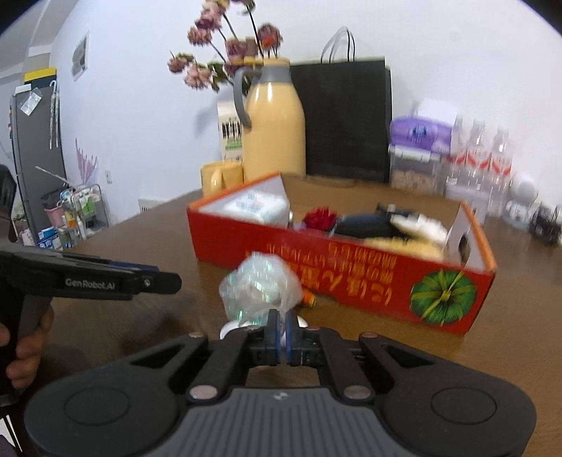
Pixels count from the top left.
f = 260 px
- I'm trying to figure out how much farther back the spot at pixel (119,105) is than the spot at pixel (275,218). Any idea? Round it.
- Approximately 75 centimetres.
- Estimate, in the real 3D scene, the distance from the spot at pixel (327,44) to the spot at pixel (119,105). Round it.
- Approximately 116 centimetres.
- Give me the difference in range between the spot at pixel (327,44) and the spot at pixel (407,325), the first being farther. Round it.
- Approximately 32 centimetres.
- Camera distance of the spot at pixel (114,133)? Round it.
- Approximately 116 centimetres.
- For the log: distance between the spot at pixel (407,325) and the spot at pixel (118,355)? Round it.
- Approximately 26 centimetres.
